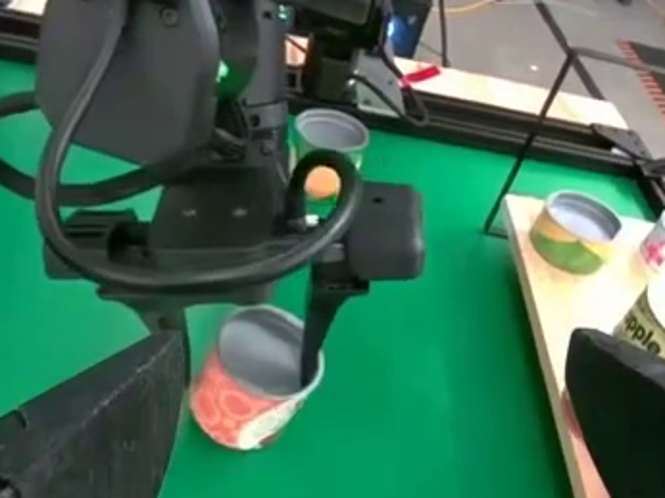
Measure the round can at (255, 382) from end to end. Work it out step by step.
Real span ≈ 8.3 cm
Edge pixels: (225, 445), (289, 316)
Span in the image = √((289 - 225)² + (445 - 316)²) = 144 px
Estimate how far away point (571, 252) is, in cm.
48.1
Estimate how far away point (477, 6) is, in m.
3.316
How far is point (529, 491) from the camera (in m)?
0.395
